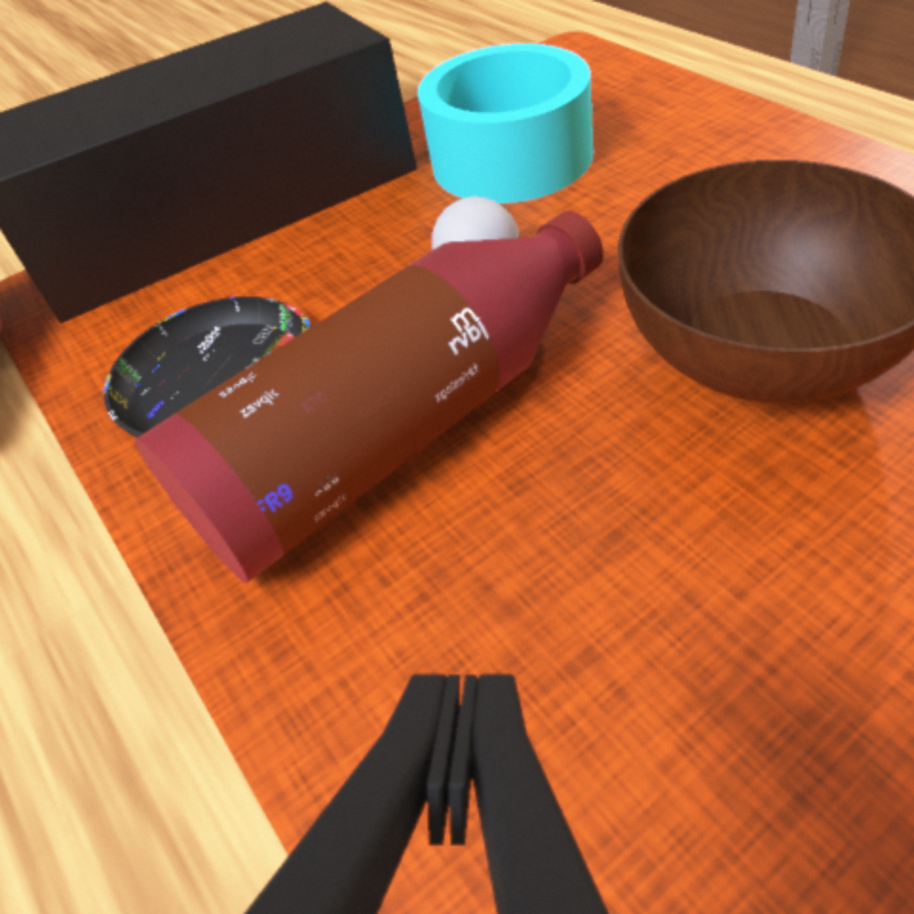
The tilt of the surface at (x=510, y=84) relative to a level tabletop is 90 degrees.
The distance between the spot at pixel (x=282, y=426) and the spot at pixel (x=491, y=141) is 23.0 centimeters.
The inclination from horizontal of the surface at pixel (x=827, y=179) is 87 degrees.
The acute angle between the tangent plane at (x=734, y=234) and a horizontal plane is 57 degrees.
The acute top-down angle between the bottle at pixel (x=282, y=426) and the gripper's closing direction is 45 degrees.
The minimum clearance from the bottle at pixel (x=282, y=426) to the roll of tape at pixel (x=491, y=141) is 8.1 centimeters.
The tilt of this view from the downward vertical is 42 degrees.
